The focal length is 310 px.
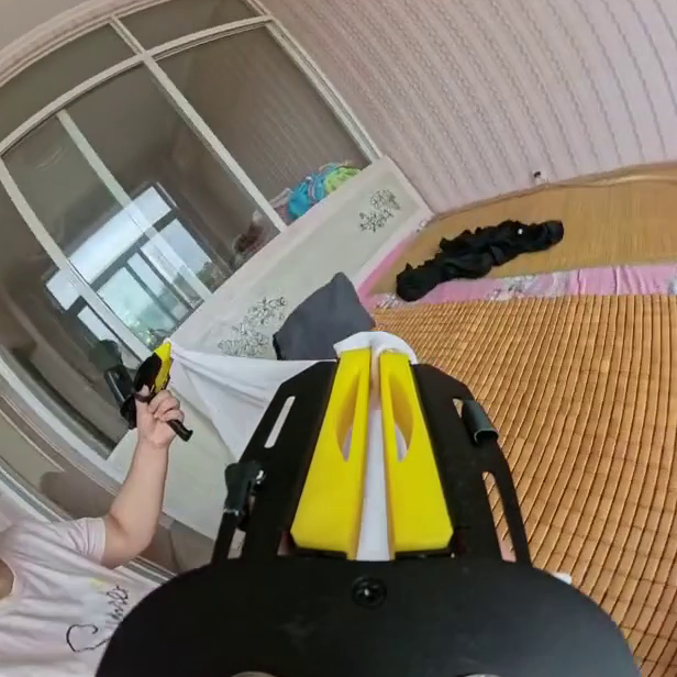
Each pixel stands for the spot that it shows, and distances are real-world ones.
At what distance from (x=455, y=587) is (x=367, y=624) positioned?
0.054 ft

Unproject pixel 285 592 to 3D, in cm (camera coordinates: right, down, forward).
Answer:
(-1.0, 4.4, 4.2)

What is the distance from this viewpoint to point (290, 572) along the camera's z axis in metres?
0.046

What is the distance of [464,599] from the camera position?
3.8cm

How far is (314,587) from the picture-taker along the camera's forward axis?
0.043 m

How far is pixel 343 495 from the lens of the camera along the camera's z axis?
6.6cm

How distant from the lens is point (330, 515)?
0.202ft

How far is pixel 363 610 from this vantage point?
0.127 feet

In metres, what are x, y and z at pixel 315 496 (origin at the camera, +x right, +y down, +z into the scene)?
(-0.006, 0.036, 0.066)

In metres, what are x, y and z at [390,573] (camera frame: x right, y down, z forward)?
(0.008, 0.041, 0.044)

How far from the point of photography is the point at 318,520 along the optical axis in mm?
61

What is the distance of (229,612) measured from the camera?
0.039 meters

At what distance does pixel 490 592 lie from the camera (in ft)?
0.124
